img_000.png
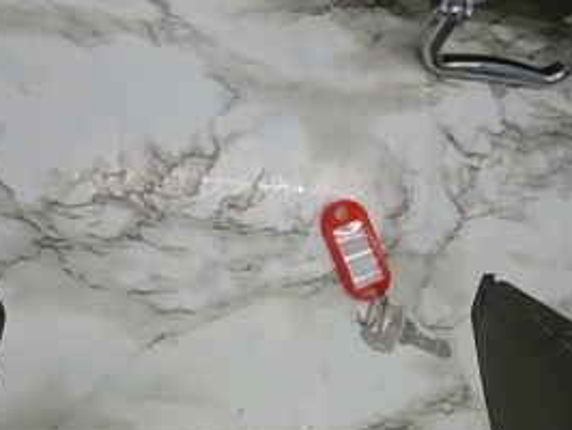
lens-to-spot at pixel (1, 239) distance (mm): 317
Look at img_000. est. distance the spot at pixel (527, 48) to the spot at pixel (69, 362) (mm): 294
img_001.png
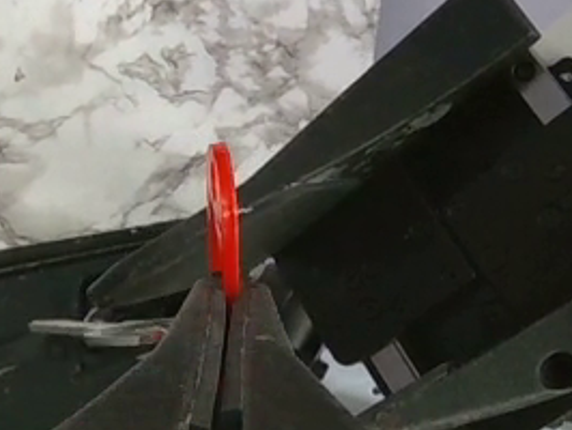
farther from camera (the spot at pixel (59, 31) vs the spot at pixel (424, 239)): spot at pixel (59, 31)
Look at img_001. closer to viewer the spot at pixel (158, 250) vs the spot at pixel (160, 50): spot at pixel (158, 250)
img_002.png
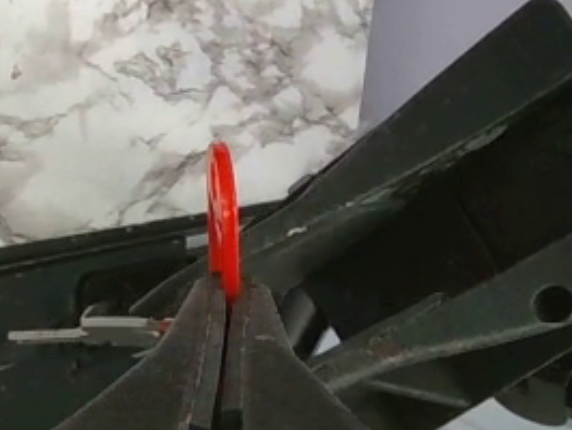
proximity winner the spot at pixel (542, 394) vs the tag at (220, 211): tag at (220, 211)
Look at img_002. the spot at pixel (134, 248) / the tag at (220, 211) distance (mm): 499
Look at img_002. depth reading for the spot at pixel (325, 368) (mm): 173
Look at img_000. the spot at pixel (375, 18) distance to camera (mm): 410
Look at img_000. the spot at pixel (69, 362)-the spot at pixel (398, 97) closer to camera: spot at pixel (69, 362)
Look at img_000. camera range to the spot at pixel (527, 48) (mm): 460
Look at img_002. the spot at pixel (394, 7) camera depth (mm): 847
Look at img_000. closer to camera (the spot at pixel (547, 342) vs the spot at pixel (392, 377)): spot at pixel (547, 342)
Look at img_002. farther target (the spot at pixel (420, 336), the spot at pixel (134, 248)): spot at pixel (134, 248)
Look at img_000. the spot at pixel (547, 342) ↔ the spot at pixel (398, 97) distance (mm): 311
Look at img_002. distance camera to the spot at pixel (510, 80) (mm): 197
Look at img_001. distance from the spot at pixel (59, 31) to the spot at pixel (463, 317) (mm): 379
